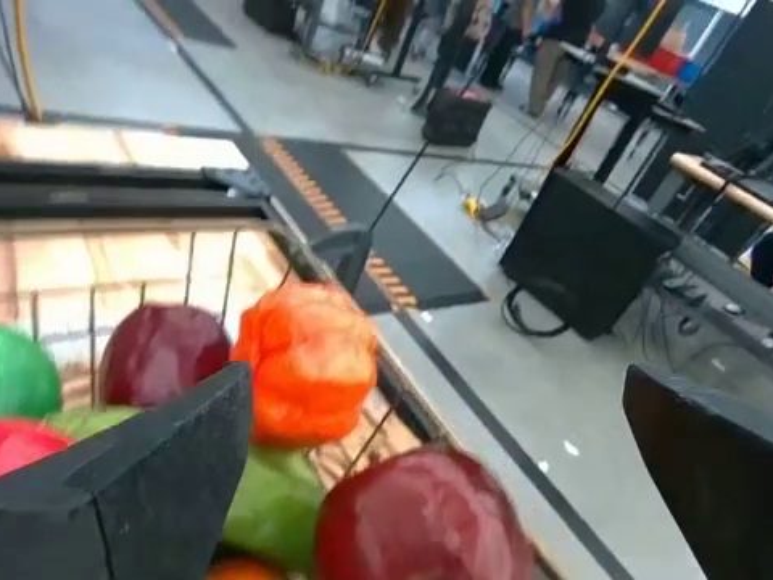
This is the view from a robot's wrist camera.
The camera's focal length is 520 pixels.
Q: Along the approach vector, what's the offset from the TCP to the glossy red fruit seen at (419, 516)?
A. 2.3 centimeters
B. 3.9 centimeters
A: B
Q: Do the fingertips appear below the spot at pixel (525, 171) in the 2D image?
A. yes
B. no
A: A
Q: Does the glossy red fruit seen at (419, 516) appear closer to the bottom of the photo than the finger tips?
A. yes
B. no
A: A
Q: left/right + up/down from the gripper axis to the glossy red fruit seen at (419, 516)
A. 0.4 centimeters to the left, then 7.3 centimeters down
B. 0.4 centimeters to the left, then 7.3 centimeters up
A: A
